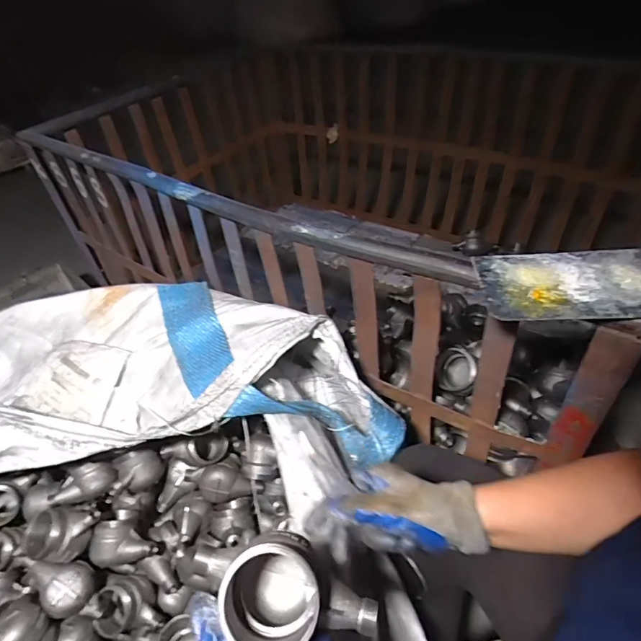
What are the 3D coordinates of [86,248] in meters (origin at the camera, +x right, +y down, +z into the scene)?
(-0.733, -0.227, 1.350)

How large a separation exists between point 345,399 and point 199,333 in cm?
32.4

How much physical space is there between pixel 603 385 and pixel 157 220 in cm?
89.4

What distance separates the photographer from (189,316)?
2.740ft

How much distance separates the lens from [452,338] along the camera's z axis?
117.9 centimetres

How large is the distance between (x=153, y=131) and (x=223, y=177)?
37.3cm

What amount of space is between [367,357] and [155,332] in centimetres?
40.6

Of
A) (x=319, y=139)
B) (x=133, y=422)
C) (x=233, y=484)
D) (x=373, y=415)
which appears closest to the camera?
(x=373, y=415)

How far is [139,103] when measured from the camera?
1308 millimetres

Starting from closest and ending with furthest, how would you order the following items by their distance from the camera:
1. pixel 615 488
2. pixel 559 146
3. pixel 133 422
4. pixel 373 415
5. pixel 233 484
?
pixel 615 488, pixel 373 415, pixel 133 422, pixel 233 484, pixel 559 146

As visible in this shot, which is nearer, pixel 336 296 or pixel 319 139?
pixel 336 296

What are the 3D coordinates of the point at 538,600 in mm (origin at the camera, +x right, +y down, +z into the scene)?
(244, 314, 493)

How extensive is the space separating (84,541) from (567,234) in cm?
160.8

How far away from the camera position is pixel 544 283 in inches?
19.40

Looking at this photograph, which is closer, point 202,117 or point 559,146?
point 559,146

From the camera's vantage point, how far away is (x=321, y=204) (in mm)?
1997

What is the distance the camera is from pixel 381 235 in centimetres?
183.5

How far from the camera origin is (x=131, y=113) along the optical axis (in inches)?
51.79

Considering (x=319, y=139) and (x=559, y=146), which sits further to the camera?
(x=319, y=139)

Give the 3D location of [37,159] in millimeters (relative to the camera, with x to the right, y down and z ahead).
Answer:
(-770, -438, 1165)

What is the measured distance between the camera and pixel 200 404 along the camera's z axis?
721 mm

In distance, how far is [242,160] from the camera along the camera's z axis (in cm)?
178.0

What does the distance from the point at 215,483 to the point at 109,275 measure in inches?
30.67
